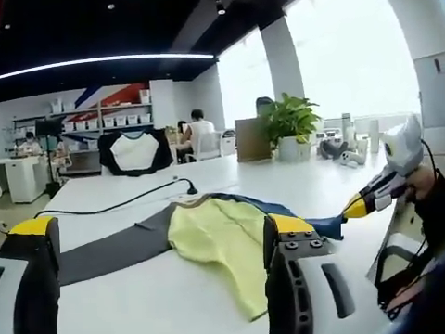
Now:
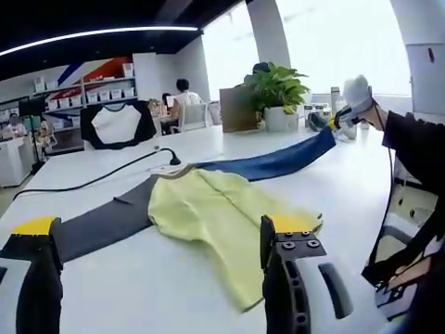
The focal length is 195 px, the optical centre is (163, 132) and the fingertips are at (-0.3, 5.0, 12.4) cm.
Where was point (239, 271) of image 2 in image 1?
[250, 288]
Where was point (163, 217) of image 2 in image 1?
[182, 241]
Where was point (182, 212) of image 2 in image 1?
[199, 237]
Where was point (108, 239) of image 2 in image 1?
[130, 261]
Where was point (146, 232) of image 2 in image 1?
[165, 255]
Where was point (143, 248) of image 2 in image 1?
[161, 269]
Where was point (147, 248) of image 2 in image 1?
[166, 269]
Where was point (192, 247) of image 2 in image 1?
[208, 269]
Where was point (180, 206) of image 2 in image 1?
[197, 232]
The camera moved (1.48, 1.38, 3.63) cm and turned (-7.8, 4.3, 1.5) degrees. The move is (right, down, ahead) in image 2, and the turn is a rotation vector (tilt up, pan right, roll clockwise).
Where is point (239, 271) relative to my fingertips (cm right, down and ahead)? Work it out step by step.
In image 1: (250, 288)
Lens distortion: too large to triangulate
Depth ≈ 17.5 cm
Right of the camera ≈ 9.1 cm
Down from the camera ≈ 16.5 cm
From the fingertips = (right, down, depth) − fingertips = (9.1, 16.5, 17.5) − (-0.3, 5.0, 12.4) = (9.4, 11.5, 5.1) cm
Between the fingers? no
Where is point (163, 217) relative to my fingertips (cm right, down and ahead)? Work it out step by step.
In image 1: (182, 241)
Lens distortion: too large to triangulate
Depth ≈ 32.3 cm
Right of the camera ≈ 0.0 cm
Down from the camera ≈ 15.1 cm
From the fingertips = (right, down, depth) − fingertips = (0.0, 15.1, 32.3) − (-0.3, 5.0, 12.4) = (0.3, 10.1, 19.9) cm
Between the fingers? no
